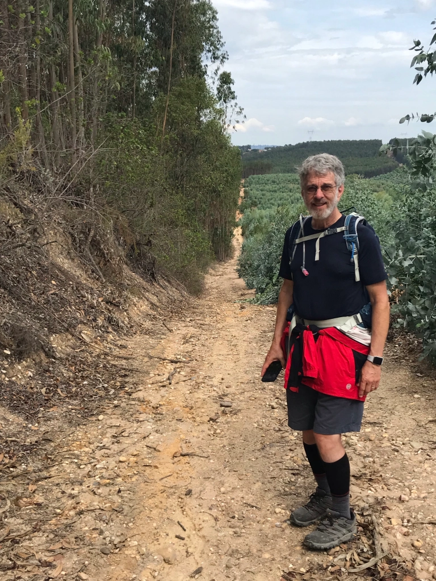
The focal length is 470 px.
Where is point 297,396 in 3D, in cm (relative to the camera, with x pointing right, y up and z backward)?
(48, -64, -280)

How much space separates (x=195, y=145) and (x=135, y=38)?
627 centimetres

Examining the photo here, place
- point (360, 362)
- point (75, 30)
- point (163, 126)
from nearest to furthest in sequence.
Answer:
point (360, 362)
point (75, 30)
point (163, 126)

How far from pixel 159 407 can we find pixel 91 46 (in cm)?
1598

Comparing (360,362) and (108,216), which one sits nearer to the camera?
(360,362)

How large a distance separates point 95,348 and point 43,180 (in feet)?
12.1

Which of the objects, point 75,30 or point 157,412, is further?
point 75,30

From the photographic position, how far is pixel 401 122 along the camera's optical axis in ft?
11.4

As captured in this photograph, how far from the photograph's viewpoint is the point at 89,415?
4.55 m

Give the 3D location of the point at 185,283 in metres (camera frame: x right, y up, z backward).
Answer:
(-1.06, 0.23, -15.48)

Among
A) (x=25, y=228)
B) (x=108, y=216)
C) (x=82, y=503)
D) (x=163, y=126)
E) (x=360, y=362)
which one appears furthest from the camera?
(x=163, y=126)

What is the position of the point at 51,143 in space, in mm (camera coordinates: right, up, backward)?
(-3443, 3032, -9680)

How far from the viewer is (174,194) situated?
16953 millimetres

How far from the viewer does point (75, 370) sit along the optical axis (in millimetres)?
5512

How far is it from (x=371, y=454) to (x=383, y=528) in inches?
40.0

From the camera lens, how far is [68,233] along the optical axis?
338 inches

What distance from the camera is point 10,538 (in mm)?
2729

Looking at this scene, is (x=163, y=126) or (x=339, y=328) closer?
(x=339, y=328)

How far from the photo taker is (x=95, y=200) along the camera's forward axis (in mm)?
9523

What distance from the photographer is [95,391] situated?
16.9 feet

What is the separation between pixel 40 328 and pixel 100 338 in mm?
1224

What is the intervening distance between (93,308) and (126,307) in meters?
1.21

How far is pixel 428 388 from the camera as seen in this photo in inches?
198
